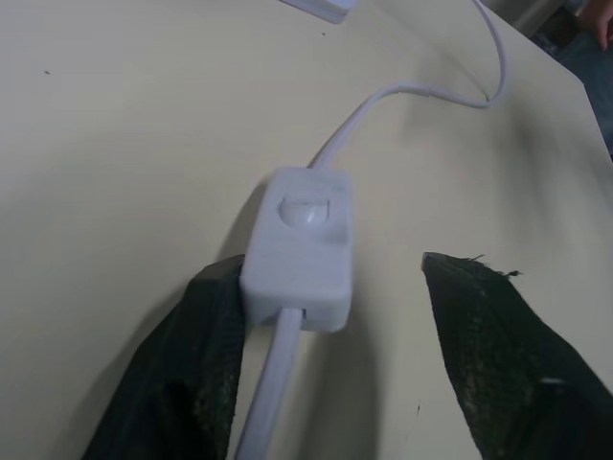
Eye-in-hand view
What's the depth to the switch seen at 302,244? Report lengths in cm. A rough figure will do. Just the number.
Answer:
9
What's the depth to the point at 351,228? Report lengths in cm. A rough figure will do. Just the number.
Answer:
10
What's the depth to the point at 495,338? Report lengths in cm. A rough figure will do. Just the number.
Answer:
7
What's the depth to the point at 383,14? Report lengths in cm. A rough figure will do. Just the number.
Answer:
29
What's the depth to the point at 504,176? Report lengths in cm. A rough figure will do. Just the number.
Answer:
23
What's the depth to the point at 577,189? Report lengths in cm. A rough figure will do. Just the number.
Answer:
28
